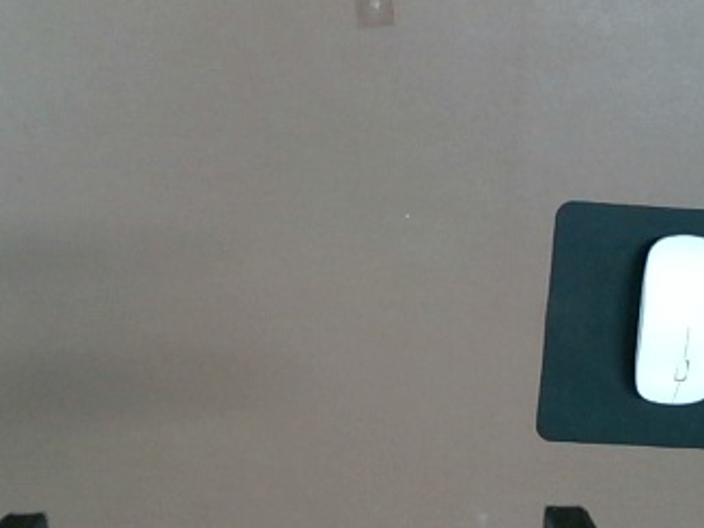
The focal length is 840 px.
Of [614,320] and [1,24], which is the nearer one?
[1,24]

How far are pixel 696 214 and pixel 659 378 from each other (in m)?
0.110

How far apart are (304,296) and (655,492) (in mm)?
277

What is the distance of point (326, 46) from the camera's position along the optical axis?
1.714 ft

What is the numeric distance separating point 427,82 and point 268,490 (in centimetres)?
29.2

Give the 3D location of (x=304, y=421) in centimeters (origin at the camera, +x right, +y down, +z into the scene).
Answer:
(-3.2, 10.5, 56.8)

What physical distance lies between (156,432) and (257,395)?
73 millimetres

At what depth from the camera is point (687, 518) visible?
0.586 metres

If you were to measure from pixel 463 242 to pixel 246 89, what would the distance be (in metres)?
0.172

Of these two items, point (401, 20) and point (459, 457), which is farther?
point (459, 457)

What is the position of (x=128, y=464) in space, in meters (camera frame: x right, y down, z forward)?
(-0.151, 0.134, 0.572)

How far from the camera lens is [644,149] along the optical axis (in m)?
0.538

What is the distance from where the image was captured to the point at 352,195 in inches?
21.27

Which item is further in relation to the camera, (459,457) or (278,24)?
(459,457)

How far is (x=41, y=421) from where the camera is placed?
565mm

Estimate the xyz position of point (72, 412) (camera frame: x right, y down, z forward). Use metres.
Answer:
(-0.187, 0.099, 0.564)

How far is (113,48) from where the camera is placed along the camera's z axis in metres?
0.521

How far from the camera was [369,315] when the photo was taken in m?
0.555

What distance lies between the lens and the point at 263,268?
21.58 inches

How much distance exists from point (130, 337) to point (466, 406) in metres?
0.228

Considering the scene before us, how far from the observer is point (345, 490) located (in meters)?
0.577
